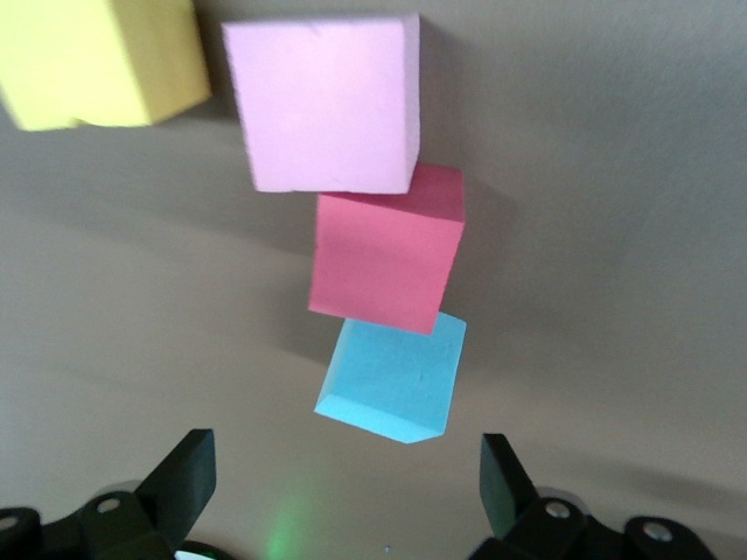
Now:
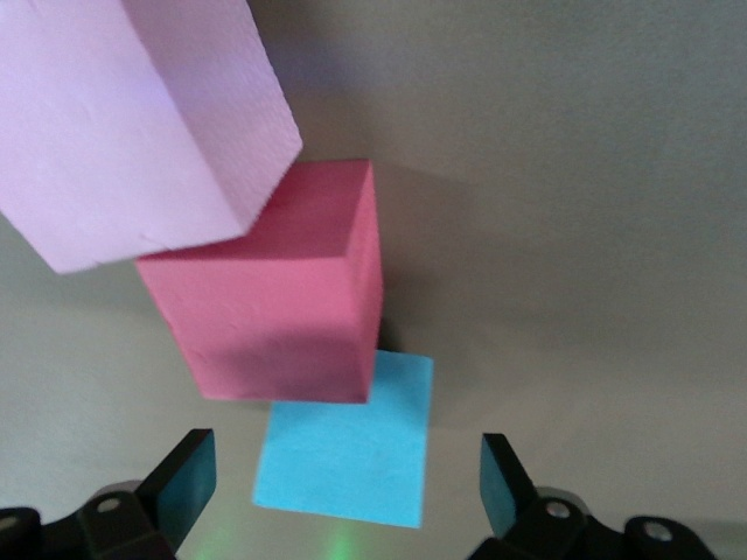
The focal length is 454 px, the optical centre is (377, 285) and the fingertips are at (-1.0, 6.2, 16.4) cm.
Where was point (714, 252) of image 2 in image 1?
[667, 288]
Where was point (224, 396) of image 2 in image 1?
[325, 310]
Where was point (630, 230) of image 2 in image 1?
[618, 261]
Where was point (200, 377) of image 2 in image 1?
[316, 291]
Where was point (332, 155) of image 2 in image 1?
[438, 162]
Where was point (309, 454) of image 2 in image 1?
[373, 368]
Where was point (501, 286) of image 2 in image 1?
[522, 282]
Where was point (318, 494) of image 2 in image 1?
[375, 398]
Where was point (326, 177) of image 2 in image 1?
[436, 174]
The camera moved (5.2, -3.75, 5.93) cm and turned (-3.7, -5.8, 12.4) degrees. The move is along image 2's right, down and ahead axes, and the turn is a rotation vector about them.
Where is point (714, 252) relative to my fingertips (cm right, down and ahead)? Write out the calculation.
Match in image 1: (667, 288)
Lens distortion: small
Without the rotation = (667, 288) rotated by (3.7, 5.8, -12.4) degrees = (728, 185)
Parallax in y = 185 − 252 = -67 px
Pixels from centre = 185 − 285 = -100 px
Depth = (focal length × move down − pixels from centre × move ahead) / parallax = (454 × (-3.75) − (-100) × 5.93) / (-67) = (-1702.5 − (-593)) / (-67) = -1109.5 / (-67) = 16.6 cm
Right of the camera ≈ 12.5 cm
Down from the camera ≈ -1.2 cm
Offset = (right, down, depth) − fingertips = (12.5, -1.2, 16.6) − (-1.0, 6.2, 16.4) = (13.5, -7.4, 0.2) cm
Between the fingers? no
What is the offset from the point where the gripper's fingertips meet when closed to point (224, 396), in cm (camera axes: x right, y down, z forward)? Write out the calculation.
Match in image 1: (325, 310)
Lens distortion: small
Without the rotation = (325, 310) rotated by (3.7, 5.8, -12.4) degrees = (374, 286)
Parallax in x = 374 − 224 = 150 px
Pixels from centre = 374 − 377 = -3 px
Depth = (focal length × move right − pixels from centre × move ahead) / parallax = (454 × 5.2 − (-3) × 5.93) / 150 = (2360.8 − (-17.79)) / 150 = 2378.59 / 150 = 15.9 cm
Right of the camera = (x − centre x) × depth / focal length = (224 − 377) × 15.9 / 454 = -5.4 cm
Down from the camera = (y − centre y) × depth / focal length = (396 − 285) × 15.9 / 454 = 3.9 cm
Offset = (right, down, depth) − fingertips = (-5.4, 3.9, 15.9) − (-1.0, 6.2, 16.4) = (-4.4, -2.3, -0.5) cm
Between the fingers? no
